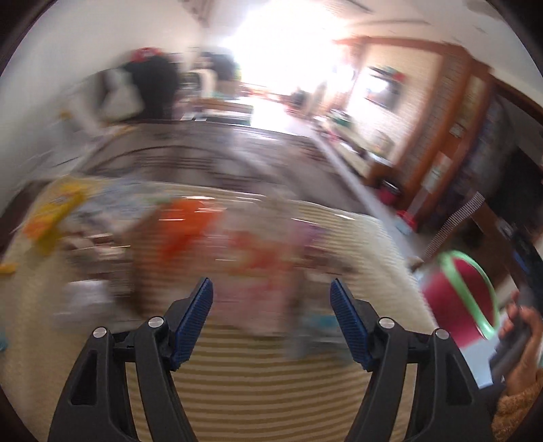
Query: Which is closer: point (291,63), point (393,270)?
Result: Looking at point (291,63) and point (393,270), the camera sits closer to point (393,270).
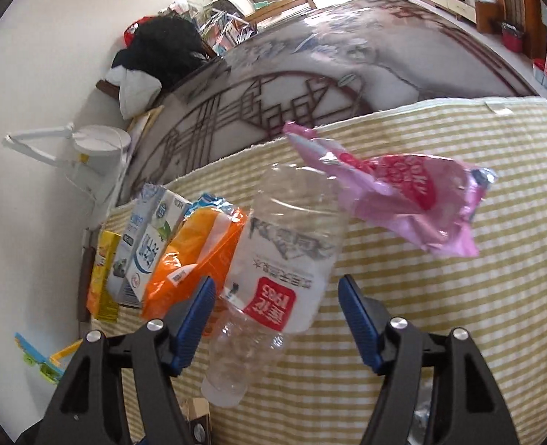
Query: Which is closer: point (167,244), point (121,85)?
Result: Looking at point (167,244) and point (121,85), the camera sits closer to point (167,244).
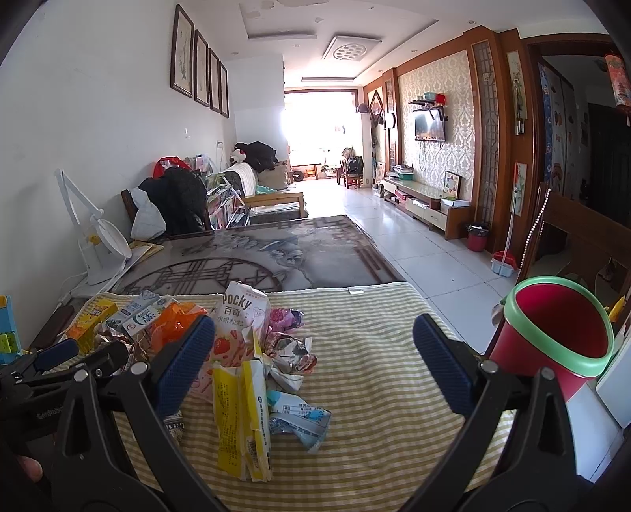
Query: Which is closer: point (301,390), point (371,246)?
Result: Looking at point (301,390) and point (371,246), the camera sits closer to point (301,390).
